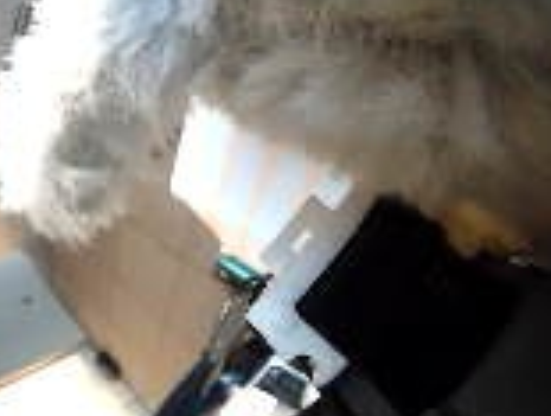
Check: the point at (x=254, y=190) nearer than 0.2 meters to camera? No
Could you work out the distance between the point at (x=8, y=293) and the point at (x=254, y=190) in m? 3.91 meters
Report the depth value at the point at (x=8, y=293). Give it in m. 2.25 meters
